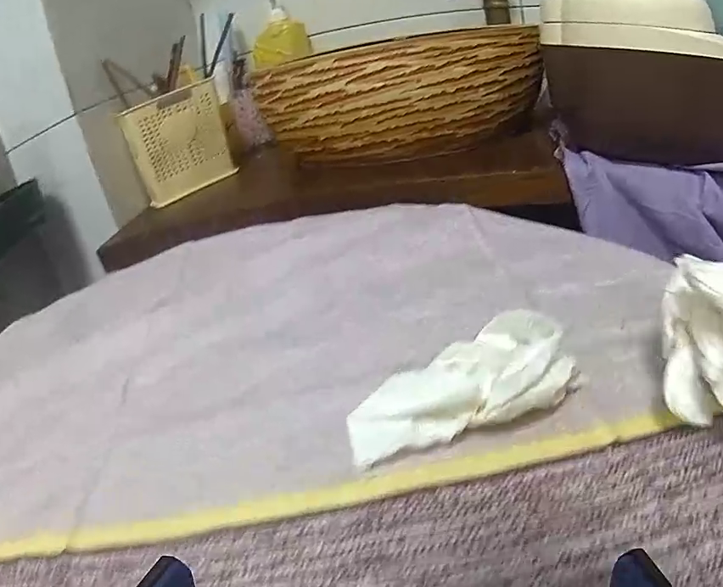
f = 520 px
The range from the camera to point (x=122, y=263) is sixty-three centimetres.
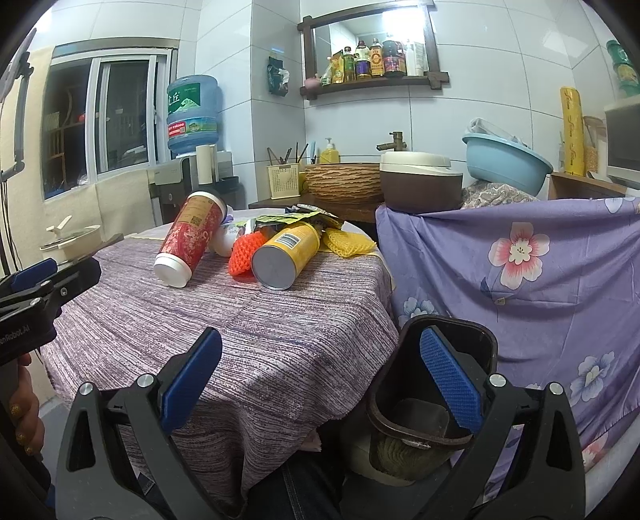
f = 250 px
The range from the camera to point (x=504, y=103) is sixty-nine centimetres.
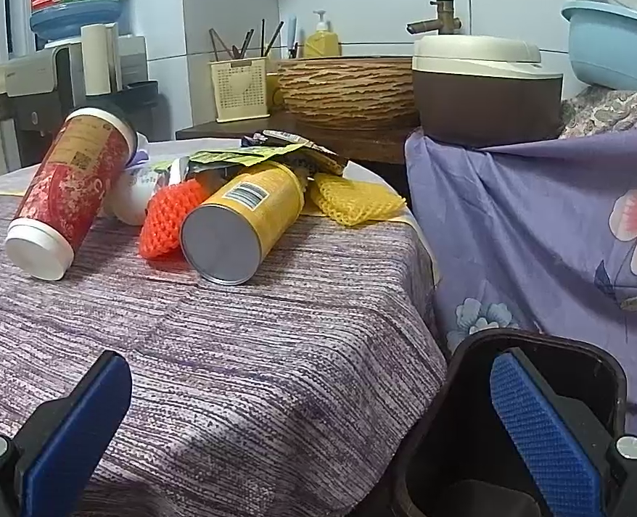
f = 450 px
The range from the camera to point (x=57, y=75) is eighty-four centimetres.
